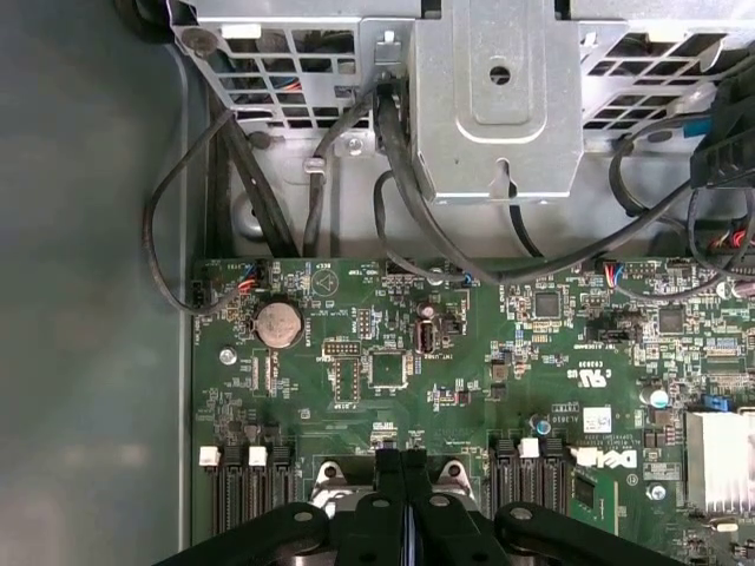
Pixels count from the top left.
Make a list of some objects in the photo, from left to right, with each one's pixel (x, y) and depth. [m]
black memory slot: [215, 475], 0.205 m
black memory slot: [232, 481], 0.207 m
black memory slot: [257, 491], 0.207 m
black cable: [275, 230], 0.224 m
black memory slot: [284, 486], 0.207 m
green circuit board: [316, 362], 0.213 m
black cable: [353, 116], 0.197 m
black cable: [396, 150], 0.145 m
black memory slot: [505, 484], 0.207 m
silver metal chassis: [509, 97], 0.135 m
black cable: [516, 216], 0.219 m
black memory slot: [531, 469], 0.206 m
black memory slot: [553, 464], 0.202 m
black cable: [695, 251], 0.207 m
silver heat sink: [721, 446], 0.205 m
black cable: [736, 257], 0.204 m

